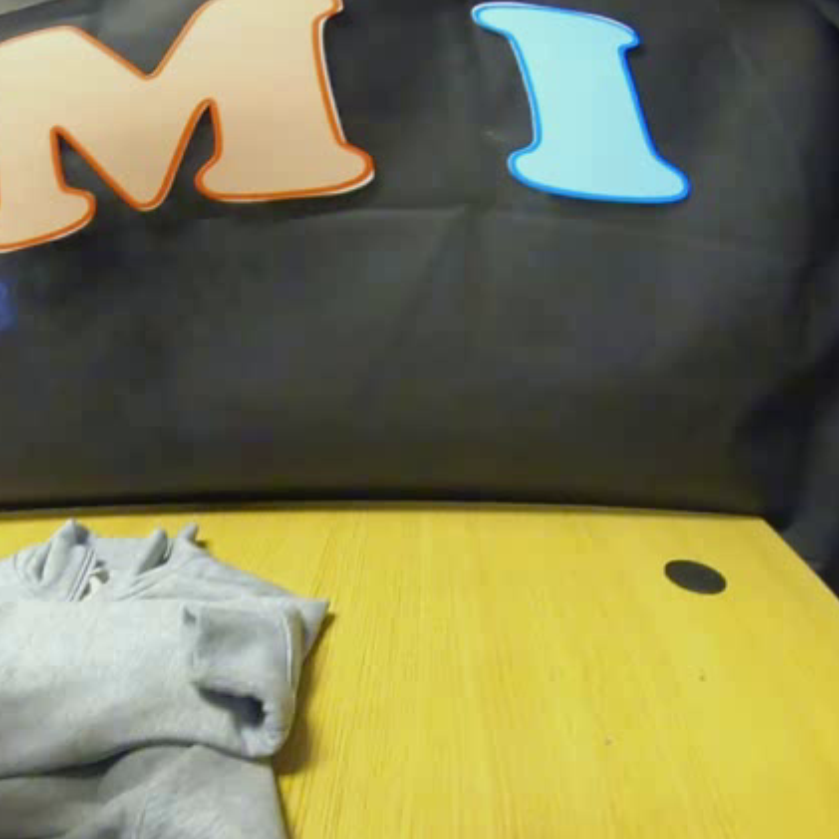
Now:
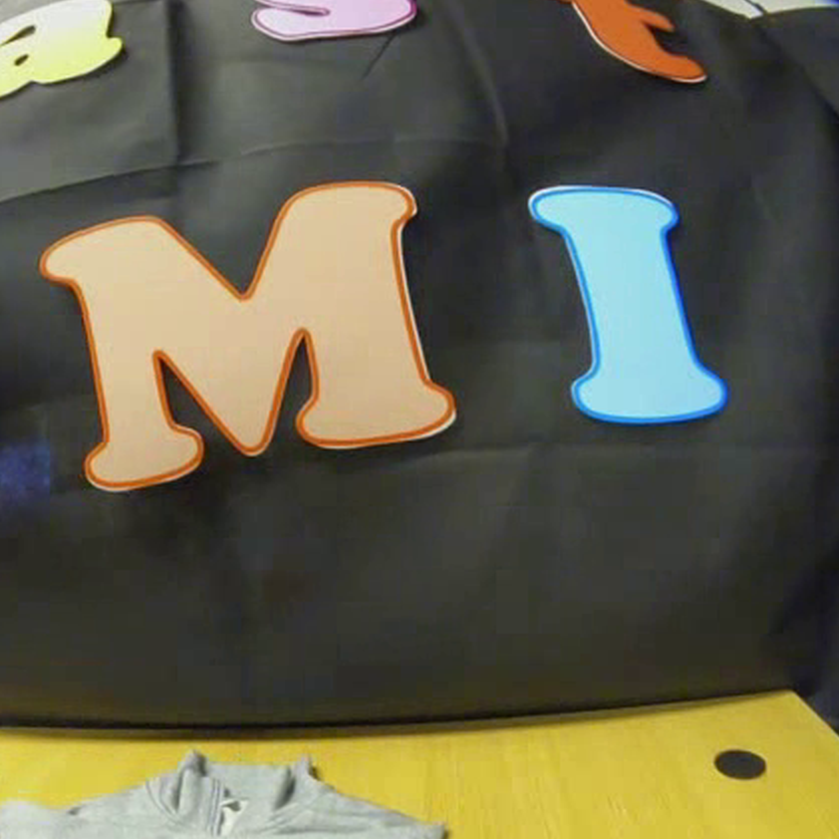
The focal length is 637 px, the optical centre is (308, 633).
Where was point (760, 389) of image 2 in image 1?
[729, 192]
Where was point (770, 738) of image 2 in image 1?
[732, 555]
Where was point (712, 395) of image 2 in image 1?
[672, 186]
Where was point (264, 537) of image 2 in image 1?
[163, 296]
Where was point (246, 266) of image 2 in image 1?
[154, 53]
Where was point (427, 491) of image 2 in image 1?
[340, 247]
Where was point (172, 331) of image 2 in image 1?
[72, 110]
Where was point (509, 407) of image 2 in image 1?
[435, 171]
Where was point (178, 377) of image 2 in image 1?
[74, 146]
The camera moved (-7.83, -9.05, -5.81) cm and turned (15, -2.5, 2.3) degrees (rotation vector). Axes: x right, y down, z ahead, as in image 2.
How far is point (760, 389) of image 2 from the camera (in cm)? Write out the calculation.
Same point in image 1: (729, 192)
Lens distortion: too large to triangulate
Estimated depth ≈ 47.9 cm
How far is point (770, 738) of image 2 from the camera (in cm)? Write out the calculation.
Same point in image 1: (732, 555)
Lens distortion: too large to triangulate
Estimated depth ≈ 52.0 cm
